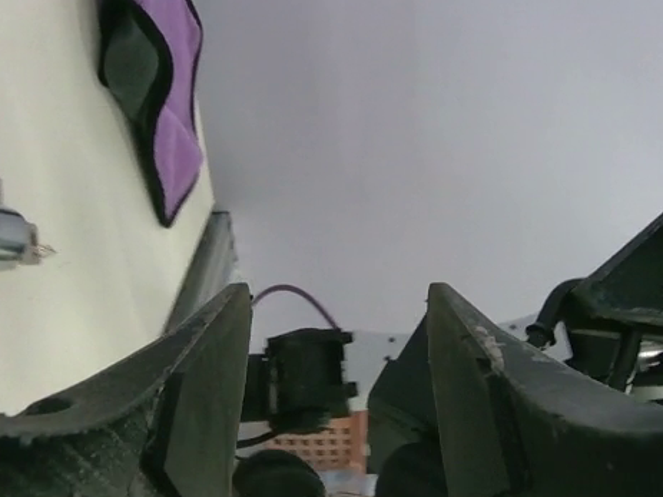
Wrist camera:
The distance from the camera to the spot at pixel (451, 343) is 110 millimeters.
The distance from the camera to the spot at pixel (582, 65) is 701 millimeters.
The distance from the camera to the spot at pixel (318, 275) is 843 millimeters.
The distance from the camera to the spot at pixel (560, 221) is 806 millimeters.
